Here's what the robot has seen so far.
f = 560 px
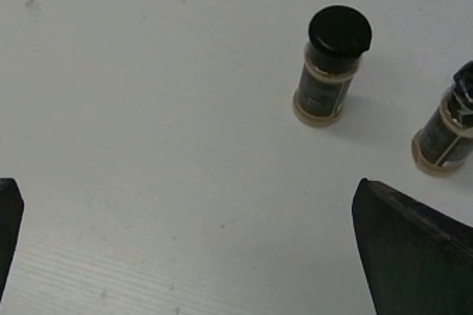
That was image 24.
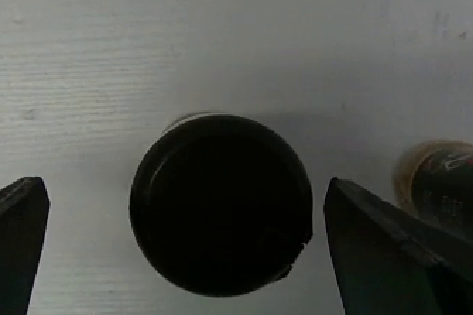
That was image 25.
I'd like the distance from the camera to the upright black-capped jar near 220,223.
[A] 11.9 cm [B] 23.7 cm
A
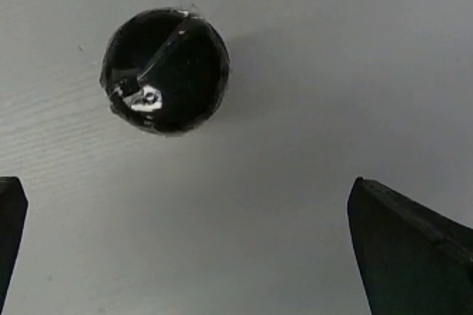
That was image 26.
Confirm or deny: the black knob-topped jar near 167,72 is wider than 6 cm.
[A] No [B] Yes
A
